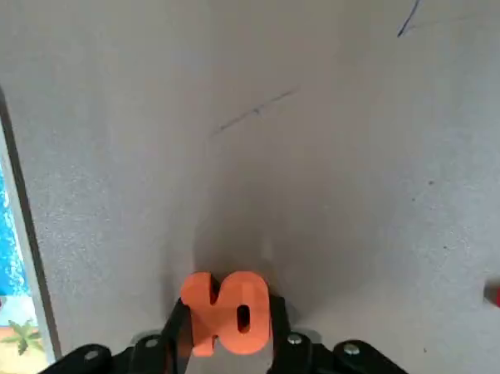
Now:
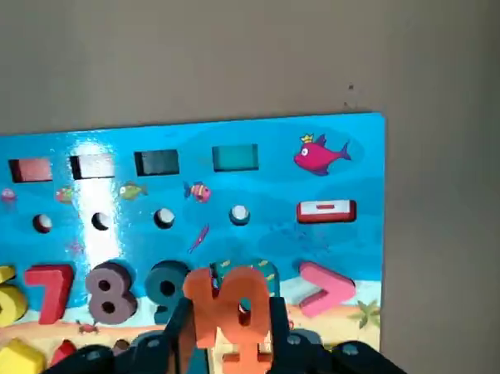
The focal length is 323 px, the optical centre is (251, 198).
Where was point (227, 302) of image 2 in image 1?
moved
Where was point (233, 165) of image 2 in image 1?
out of view
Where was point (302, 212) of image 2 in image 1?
out of view
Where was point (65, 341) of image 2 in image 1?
out of view
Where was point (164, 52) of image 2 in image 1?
out of view
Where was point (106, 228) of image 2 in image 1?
out of view
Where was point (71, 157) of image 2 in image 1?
out of view
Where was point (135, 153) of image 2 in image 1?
out of view
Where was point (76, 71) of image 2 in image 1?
out of view
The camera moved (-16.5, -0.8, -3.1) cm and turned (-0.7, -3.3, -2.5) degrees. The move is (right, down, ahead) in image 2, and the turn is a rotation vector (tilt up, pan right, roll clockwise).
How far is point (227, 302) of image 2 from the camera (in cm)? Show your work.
Match in image 1: it moved, so can't triangulate
Estimated depth ≈ 14.3 cm
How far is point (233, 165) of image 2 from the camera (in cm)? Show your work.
Match in image 1: out of view, so can't triangulate
Estimated depth ≈ 18.0 cm
